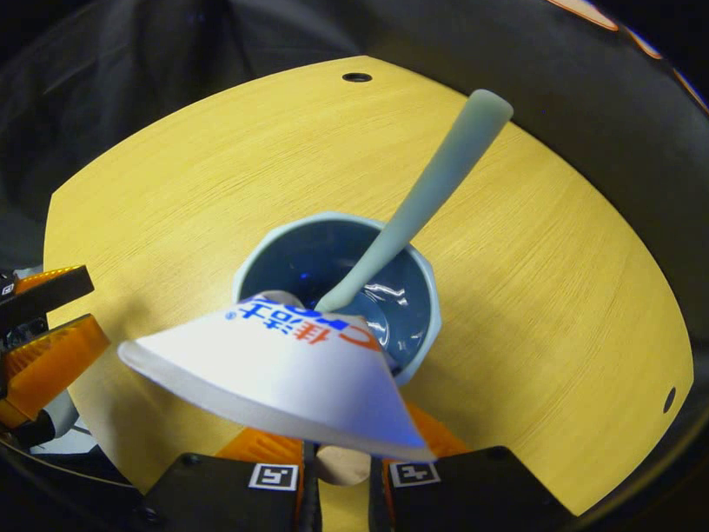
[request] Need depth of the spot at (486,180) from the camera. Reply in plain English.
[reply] Measured from the camera, the spot at (486,180) is 0.340 meters away.
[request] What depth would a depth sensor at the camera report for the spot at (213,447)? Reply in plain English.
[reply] The range from the camera to the spot at (213,447) is 0.189 meters.
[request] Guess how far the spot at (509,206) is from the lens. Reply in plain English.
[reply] The spot at (509,206) lies at roughly 0.323 meters from the camera.
